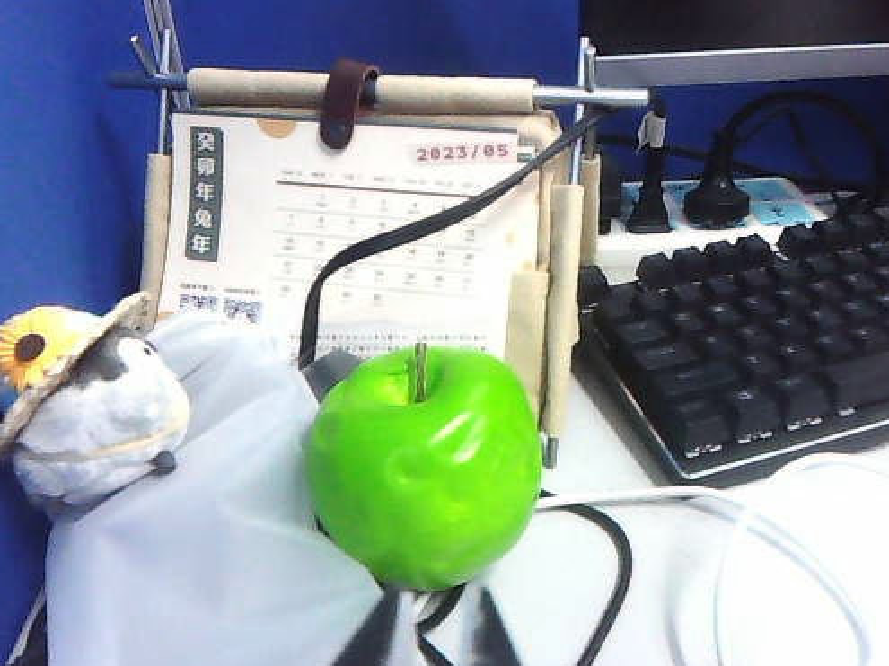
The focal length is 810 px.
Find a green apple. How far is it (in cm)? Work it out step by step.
Location: (421, 449)
Edges: (422, 349), (422, 587)
Size in pixels = 587 - 349 = 238 px
Real size ≈ 7.7 cm
Distance from the camera = focal length · real size / size in pixels = 810 · 7.7 / 238 = 26.2 cm
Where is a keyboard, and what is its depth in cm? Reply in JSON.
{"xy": [751, 352], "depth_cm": 36.4}
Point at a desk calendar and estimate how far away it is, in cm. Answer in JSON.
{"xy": [270, 200], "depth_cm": 35.9}
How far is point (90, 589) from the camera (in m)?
0.24
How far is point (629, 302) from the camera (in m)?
0.40
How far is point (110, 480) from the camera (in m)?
0.27
